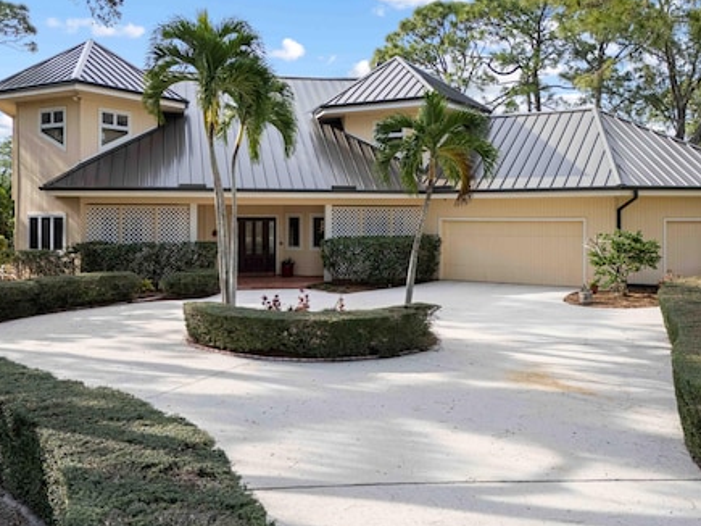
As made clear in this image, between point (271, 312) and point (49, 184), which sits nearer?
point (271, 312)

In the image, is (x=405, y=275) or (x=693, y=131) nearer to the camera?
(x=405, y=275)

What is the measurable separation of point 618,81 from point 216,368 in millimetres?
28722

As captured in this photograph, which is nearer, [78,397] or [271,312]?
[78,397]

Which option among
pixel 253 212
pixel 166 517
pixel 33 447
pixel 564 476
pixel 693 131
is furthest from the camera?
pixel 693 131

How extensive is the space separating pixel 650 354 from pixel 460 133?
484 cm

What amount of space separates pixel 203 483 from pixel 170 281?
1329cm

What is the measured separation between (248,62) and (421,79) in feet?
37.6

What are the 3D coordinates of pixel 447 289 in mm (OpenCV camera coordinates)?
(2724, 730, 17711)

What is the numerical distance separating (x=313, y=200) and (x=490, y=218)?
5.46 meters

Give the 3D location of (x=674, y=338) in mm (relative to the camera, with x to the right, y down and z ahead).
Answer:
(4290, 982, 8359)

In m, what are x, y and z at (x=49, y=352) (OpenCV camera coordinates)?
(-4.57, 1.34, 9.56)

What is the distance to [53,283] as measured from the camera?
44.6 ft

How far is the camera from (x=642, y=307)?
14.3 meters

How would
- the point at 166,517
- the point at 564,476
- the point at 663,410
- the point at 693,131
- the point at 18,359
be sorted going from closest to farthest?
the point at 166,517 → the point at 564,476 → the point at 663,410 → the point at 18,359 → the point at 693,131

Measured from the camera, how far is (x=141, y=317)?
13.1m

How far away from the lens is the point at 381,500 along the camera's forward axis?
4.66m

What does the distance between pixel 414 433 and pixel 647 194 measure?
43.0 ft

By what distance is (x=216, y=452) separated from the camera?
387cm

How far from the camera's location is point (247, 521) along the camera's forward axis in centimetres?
298

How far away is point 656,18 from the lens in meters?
8.70

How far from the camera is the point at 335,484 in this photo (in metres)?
4.95

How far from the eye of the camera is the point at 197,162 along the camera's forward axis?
1898cm
